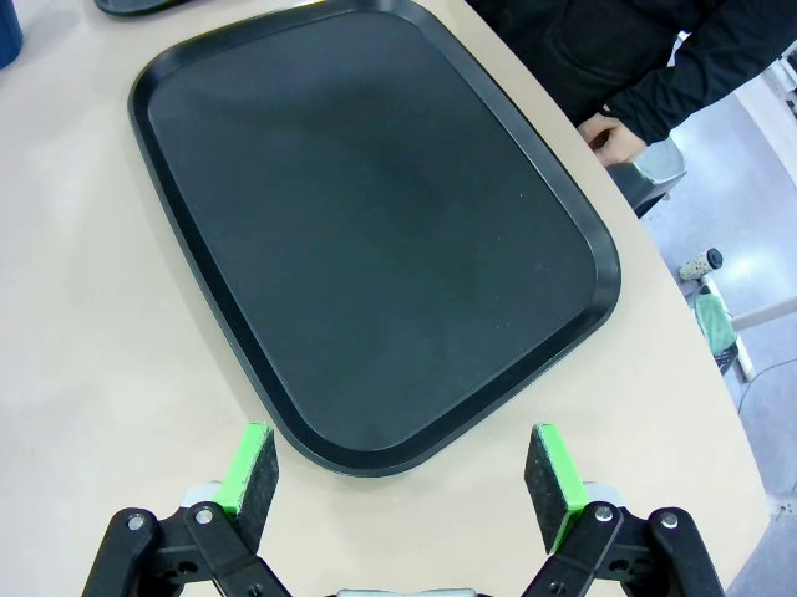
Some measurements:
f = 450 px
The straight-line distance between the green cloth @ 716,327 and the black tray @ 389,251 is 1.54m.
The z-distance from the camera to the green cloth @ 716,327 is 1.32m.
